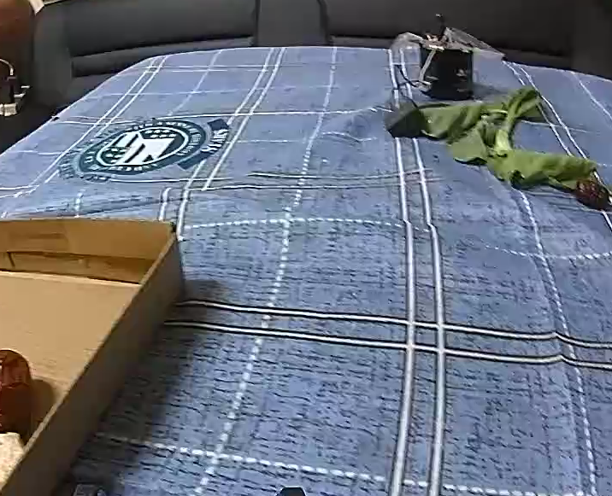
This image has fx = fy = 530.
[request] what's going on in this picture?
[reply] a bed with a blue checked sheet has an open cardboard box at the left, and a green leafy thing and a small black object near the far right.
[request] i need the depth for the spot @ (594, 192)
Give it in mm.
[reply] The distance from the camera to the spot @ (594, 192) is 340 millimeters.
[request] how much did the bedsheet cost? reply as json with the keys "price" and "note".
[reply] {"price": null, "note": "can't tell the price from a photo"}
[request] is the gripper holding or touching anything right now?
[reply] it doesn't look like it's holding anything, as only a small dark tip shows at the bottom edge.
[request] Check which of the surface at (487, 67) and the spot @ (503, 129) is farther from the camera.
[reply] As for the surface at (487, 67) and the spot @ (503, 129), the farther away is the surface at (487, 67).
